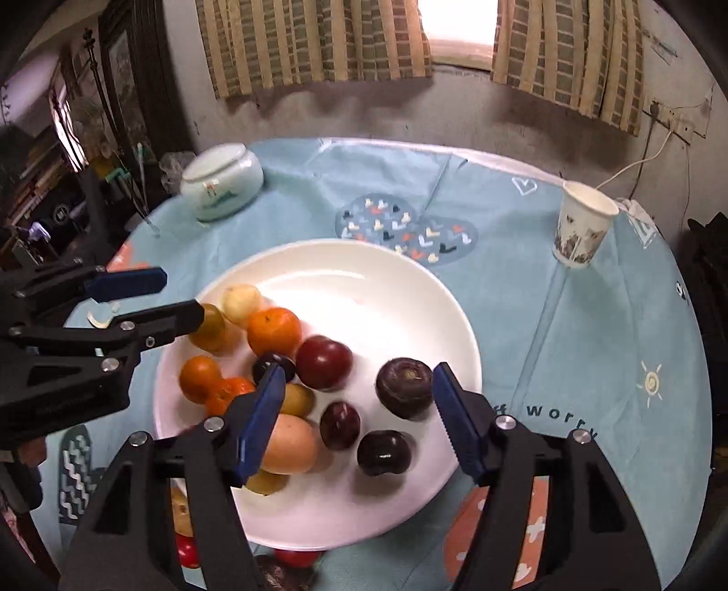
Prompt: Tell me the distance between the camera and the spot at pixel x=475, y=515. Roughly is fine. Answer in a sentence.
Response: From the viewpoint of this photo, the spot at pixel x=475, y=515 is 130 millimetres away.

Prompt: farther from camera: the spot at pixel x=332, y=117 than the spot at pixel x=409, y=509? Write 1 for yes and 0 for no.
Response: 1

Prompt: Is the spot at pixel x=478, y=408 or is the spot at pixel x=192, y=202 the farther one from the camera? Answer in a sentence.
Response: Between the spot at pixel x=478, y=408 and the spot at pixel x=192, y=202, the one lying at greater depth is the spot at pixel x=192, y=202.

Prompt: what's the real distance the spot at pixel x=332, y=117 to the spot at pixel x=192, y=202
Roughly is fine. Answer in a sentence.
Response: The real-world distance between the spot at pixel x=332, y=117 and the spot at pixel x=192, y=202 is approximately 774 millimetres.

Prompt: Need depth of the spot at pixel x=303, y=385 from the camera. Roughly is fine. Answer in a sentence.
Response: The scene depth at the spot at pixel x=303, y=385 is 188 millimetres.

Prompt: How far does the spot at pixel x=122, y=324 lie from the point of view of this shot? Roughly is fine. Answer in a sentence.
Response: The estimated depth of the spot at pixel x=122, y=324 from the camera is 85 millimetres.

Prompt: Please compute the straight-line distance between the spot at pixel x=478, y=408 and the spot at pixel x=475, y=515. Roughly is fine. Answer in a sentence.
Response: The segment joining the spot at pixel x=478, y=408 and the spot at pixel x=475, y=515 has a length of 121 millimetres.

